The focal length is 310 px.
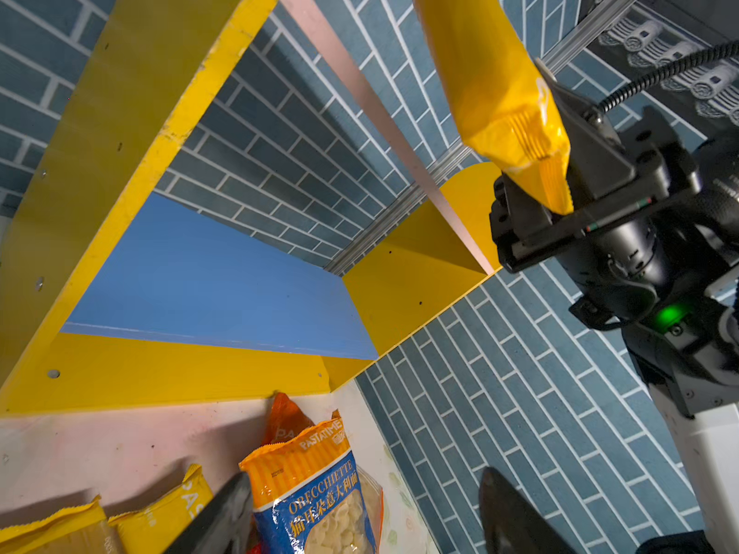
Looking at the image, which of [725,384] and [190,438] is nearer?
[725,384]

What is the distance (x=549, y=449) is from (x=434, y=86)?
27.89 inches

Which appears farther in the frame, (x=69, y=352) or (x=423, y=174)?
(x=69, y=352)

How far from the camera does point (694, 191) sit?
0.153 metres

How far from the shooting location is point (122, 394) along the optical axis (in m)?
0.344

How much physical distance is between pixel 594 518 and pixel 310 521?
0.567m

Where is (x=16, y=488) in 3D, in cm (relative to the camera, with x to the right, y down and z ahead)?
(-30.5, 17.0, 24.7)

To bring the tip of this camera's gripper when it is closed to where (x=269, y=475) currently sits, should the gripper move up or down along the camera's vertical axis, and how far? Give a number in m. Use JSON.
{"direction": "down", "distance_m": 0.161}

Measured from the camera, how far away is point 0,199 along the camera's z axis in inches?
15.51

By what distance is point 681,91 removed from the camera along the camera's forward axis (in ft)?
2.032

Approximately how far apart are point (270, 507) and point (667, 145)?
1.423ft

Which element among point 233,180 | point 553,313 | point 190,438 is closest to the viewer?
point 190,438

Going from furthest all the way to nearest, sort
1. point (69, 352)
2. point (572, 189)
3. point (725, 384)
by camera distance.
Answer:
point (69, 352), point (725, 384), point (572, 189)

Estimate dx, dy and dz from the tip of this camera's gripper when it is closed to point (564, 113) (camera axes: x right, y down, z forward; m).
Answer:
(0.097, -0.131, 0.069)

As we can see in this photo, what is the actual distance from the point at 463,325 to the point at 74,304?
2.249 ft

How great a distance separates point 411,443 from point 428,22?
2.597 feet

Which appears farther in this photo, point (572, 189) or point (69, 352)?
point (69, 352)

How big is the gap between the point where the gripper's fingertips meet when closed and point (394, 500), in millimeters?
648

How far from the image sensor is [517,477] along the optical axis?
2.085ft

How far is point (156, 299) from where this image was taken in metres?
0.300

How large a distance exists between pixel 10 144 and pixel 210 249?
0.772 feet

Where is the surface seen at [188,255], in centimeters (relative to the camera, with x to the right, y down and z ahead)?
(-21.8, -2.3, 37.1)

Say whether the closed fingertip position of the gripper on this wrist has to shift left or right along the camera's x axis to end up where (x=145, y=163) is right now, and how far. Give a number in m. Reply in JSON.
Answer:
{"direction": "left", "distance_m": 0.122}

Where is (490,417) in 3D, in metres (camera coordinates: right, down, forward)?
(0.270, 0.297, 0.678)

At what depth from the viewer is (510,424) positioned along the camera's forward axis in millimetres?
658

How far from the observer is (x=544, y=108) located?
12.4cm

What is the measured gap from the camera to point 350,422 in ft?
2.160
